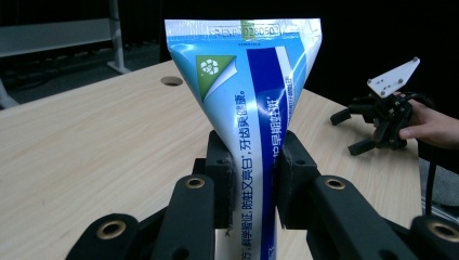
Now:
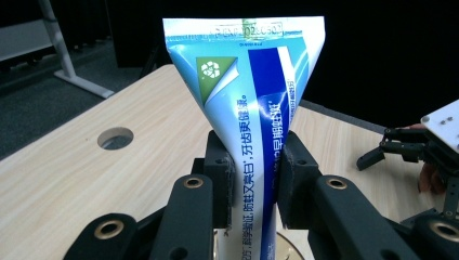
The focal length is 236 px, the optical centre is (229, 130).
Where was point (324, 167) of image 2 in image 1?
[307, 120]
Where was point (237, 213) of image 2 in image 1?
moved
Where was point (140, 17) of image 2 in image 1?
hidden
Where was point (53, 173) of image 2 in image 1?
[135, 90]
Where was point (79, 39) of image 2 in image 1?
[130, 39]
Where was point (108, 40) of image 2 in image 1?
[153, 43]
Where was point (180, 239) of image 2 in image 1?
on the gripper
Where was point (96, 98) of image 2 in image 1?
hidden
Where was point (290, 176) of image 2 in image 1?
on the gripper
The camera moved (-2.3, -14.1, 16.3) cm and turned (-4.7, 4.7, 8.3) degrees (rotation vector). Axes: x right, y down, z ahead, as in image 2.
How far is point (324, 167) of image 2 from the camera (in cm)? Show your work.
Same point in image 1: (307, 120)
Lens distortion: small
Without the rotation = (307, 120) rotated by (4.7, -4.7, -8.3) degrees = (283, 91)
Disparity in y = 91 - 167 = -76 px
Pixels from centre = 91 - 130 = -39 px
Depth = (focal length * move down - pixels from centre * move ahead) / disparity = (236 * (-14.1) - (-39) * 16.3) / (-76) = (-3327.6 - (-635.7)) / (-76) = -2691.9 / (-76) = 35.4 cm
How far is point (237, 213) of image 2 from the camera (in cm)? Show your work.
Same point in image 1: it moved, so can't triangulate
Depth: about 8.8 cm
